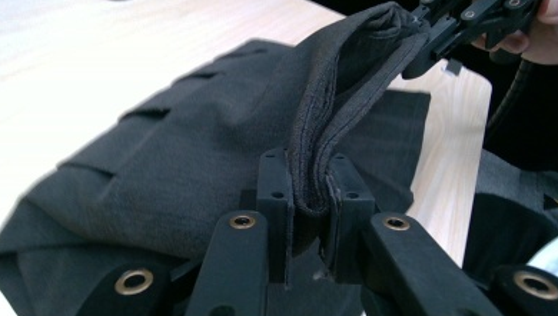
Which is the closer of the two, pixel <155, 22> or pixel <87, 260>? Answer in a sentence. It looks like pixel <87, 260> is nearer.
Which is the closer of the two, pixel <0, 45> or pixel <542, 37>? Answer in a sentence. It looks like pixel <542, 37> is nearer.
Which is the closer of the two, pixel <26, 85> or pixel <520, 173>? Answer in a sentence. It looks like pixel <26, 85> is nearer.
Could you work out the distance between pixel <520, 173> and pixel <155, 22>? Measure in millimetres. Roughly is fine. Tell me briefly. Looks like 1248 mm.
i need the depth for pixel <136, 25>
Measure in millimetres. Roughly is fine. Tell me briefly. 390 mm or so.
